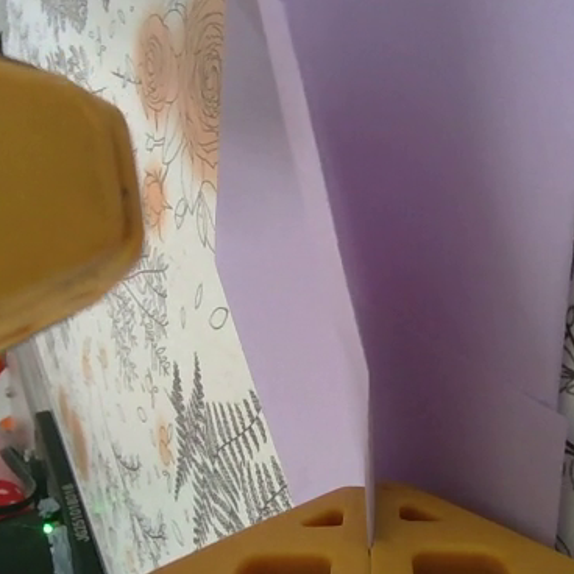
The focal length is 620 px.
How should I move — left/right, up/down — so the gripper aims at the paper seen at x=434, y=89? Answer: Right 0.3 inches, up 2.4 inches.
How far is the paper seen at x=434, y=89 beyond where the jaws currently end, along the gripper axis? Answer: 0.6 inches.
